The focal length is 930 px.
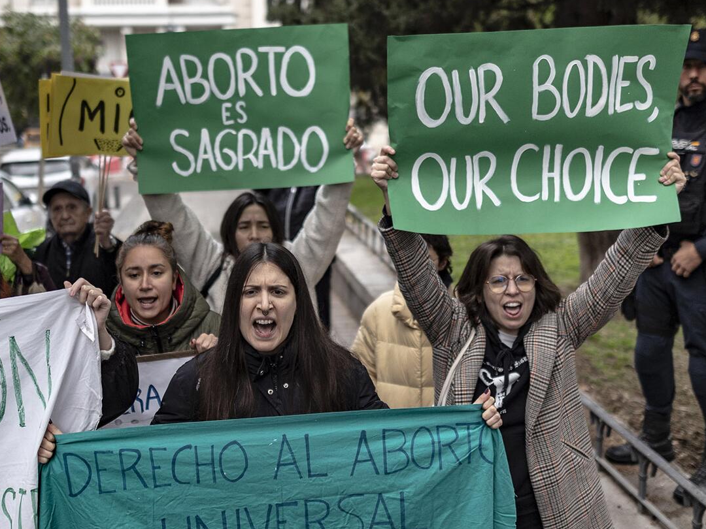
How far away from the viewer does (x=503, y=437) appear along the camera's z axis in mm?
3119

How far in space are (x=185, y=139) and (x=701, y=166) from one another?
245 cm

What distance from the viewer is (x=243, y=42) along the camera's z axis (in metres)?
3.86

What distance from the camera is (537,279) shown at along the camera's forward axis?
127 inches

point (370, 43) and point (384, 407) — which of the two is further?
point (370, 43)

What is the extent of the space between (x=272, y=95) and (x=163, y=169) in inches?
22.6

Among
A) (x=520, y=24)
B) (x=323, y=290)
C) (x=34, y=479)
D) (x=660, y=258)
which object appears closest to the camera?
(x=34, y=479)

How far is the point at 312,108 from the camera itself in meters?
3.95

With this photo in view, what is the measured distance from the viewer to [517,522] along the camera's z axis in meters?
3.17

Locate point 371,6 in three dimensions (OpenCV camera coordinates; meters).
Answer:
(0.21, -3.03, 10.88)

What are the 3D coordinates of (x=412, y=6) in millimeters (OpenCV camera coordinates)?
(613, -2681, 9643)

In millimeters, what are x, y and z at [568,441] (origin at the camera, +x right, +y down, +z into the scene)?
(725, 600, 3180)

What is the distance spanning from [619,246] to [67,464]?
6.43 ft

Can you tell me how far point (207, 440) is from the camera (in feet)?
9.44

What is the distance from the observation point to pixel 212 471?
9.51ft

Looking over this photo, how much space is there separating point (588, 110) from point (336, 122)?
1135 mm

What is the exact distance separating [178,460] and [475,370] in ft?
3.38

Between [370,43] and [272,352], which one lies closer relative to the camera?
[272,352]

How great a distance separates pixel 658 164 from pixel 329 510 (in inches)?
64.1

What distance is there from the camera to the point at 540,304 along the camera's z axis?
323 centimetres

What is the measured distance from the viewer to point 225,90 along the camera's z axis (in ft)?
12.9

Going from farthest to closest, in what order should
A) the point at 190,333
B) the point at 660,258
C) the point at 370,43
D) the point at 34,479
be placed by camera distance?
1. the point at 370,43
2. the point at 660,258
3. the point at 190,333
4. the point at 34,479

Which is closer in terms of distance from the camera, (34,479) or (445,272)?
(34,479)
